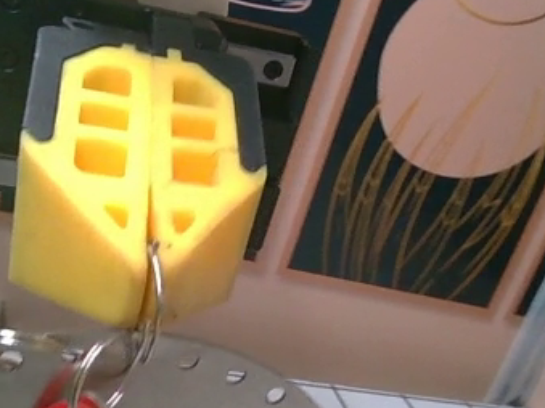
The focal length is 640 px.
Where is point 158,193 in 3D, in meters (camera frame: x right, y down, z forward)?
(-0.022, -0.002, 0.123)

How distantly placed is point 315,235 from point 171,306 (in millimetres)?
677

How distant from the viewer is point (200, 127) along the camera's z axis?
5.63 inches

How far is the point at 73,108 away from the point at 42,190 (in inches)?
0.84

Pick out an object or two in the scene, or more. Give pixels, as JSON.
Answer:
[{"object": "keyring", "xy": [156, 278]}]

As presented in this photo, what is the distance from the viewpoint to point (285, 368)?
828 millimetres

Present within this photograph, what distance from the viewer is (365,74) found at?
2.429 ft

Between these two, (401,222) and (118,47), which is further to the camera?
(401,222)

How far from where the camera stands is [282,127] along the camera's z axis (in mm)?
200

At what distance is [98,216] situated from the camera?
11.3 cm

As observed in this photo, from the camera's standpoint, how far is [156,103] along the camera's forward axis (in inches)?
5.51

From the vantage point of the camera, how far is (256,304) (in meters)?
0.794

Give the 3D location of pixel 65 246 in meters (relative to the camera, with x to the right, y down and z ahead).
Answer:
(-0.039, 0.008, 0.117)

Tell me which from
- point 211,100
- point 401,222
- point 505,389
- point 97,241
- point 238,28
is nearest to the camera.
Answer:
point 97,241

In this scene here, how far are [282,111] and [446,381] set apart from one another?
2.654 ft

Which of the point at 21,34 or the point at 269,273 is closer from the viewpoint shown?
the point at 21,34

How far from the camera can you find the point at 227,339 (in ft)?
2.627

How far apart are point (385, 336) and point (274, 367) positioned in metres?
0.159
